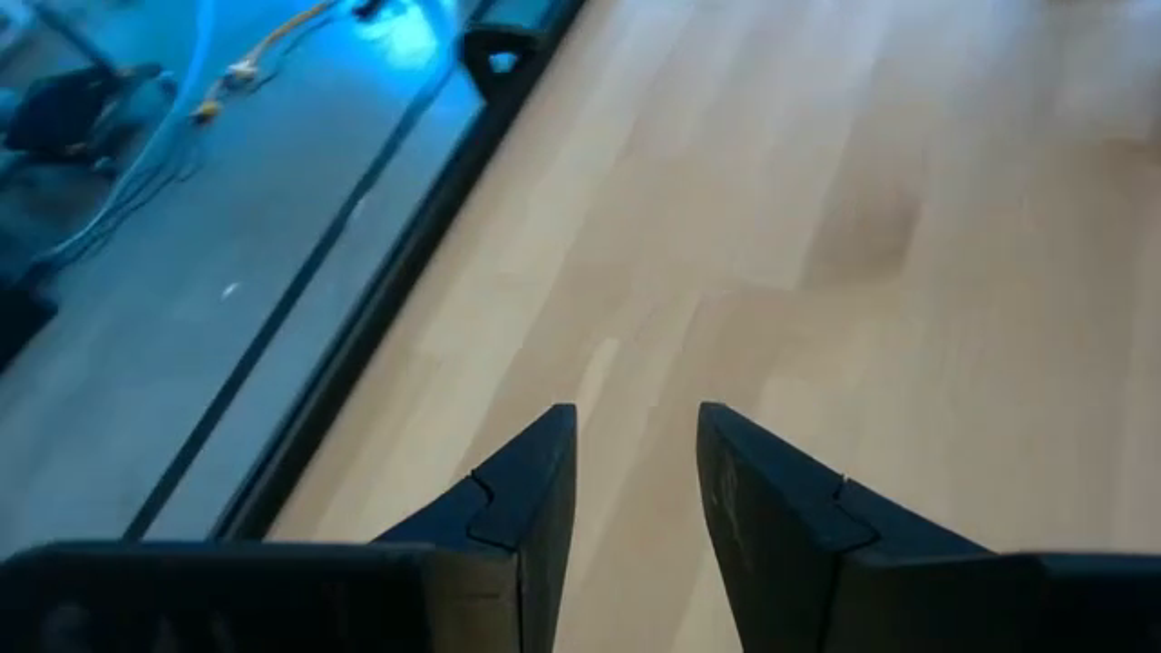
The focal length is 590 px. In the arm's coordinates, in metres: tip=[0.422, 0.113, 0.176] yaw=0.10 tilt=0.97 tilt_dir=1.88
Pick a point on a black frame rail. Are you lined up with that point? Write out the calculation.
Black frame rail: pixel (403, 272)
Spot straight below the gripper: (733, 600)
Error right in the image ~ -0.189 m
Error up in the image ~ 0.211 m
Image right, in the arm's axes = (cos(yaw), sin(yaw)) = (cos(0.10), sin(0.10)) = (0.995, 0.100)
Image up, in the arm's axes = (-sin(yaw), cos(yaw)) = (-0.100, 0.995)
Move = error right * image right + error up * image up = -0.189 * (0.995, 0.100) + 0.211 * (-0.100, 0.995) = (-0.209, 0.191) m
New position = tip + move = (0.422, 0.113) + (-0.209, 0.191) = (0.213, 0.304) m
Distance to move = sqrt((-0.209)**2 + 0.191**2) = 0.283 m
Lined up (within 0.02 m)? 0.283 >= 0.02, so no
